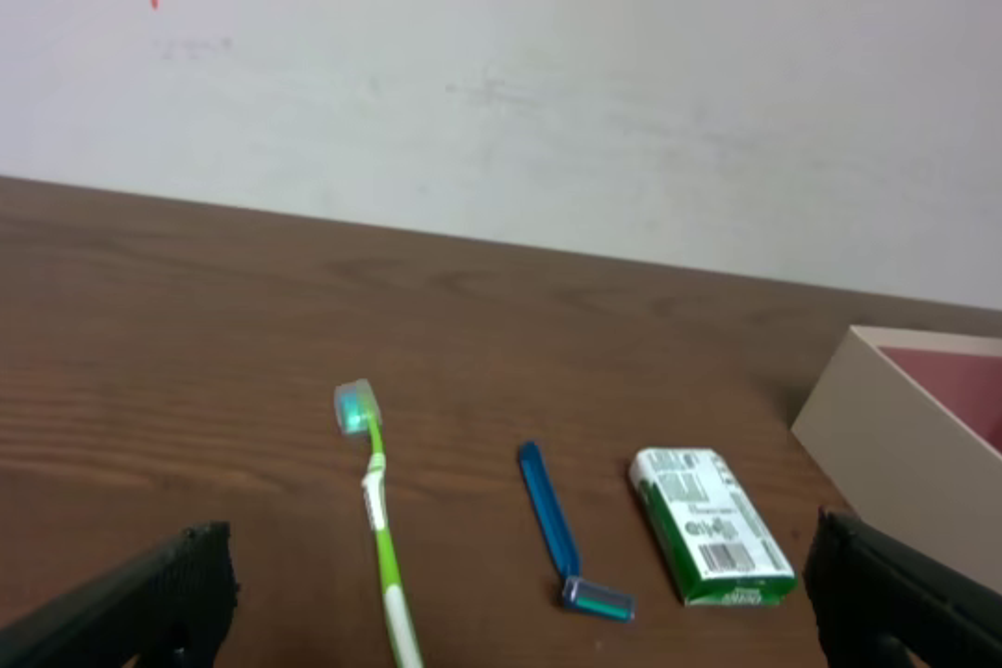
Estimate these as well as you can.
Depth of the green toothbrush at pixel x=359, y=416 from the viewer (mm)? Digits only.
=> 345
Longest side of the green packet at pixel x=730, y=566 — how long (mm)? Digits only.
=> 91
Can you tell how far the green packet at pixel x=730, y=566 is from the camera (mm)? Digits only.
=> 285
